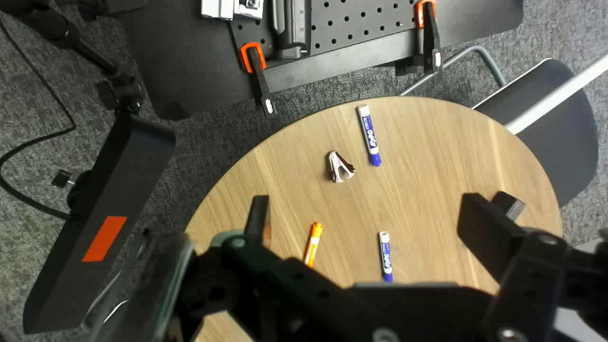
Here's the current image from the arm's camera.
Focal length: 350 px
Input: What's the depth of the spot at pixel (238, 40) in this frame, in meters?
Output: Approximately 0.49 meters.
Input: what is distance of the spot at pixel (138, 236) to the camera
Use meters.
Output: Approximately 1.39 meters.
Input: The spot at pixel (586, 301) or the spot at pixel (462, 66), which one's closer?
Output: The spot at pixel (586, 301).
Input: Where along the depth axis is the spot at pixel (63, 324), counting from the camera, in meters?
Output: Approximately 0.25 meters.
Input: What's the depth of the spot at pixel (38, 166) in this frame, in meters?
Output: Approximately 1.25 meters.
